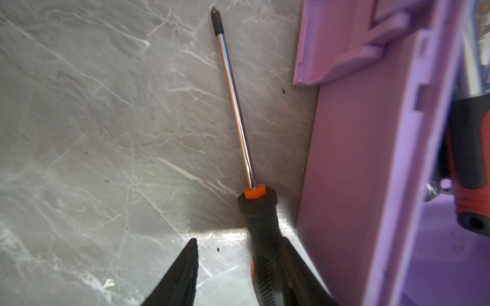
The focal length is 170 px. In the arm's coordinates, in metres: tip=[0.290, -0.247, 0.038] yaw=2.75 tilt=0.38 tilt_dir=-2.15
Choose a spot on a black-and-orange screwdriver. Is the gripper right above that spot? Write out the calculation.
Black-and-orange screwdriver: pixel (257, 200)
Where the gripper would land: (234, 224)
Gap right in the picture ≈ 0.012 m
Gap up in the picture ≈ 0.022 m
Picture right, in the arm's axes = (cos(yaw), sin(yaw)) = (cos(2.75), sin(2.75)) = (-0.924, 0.382)
Picture up, in the arm's axes = (-sin(yaw), cos(yaw)) = (-0.382, -0.924)
Move = gap right · picture right + gap up · picture up = 0.012 · (-0.924, 0.382) + 0.022 · (-0.382, -0.924) = (-0.019, -0.016) m
Target = tip + move = (0.290, -0.247) + (-0.019, -0.016) = (0.271, -0.263) m
Length of the move = √((-0.019)² + (-0.016)²) = 0.025 m
Lined up (within 0.02 m)? 0.025 ≥ 0.02, so no
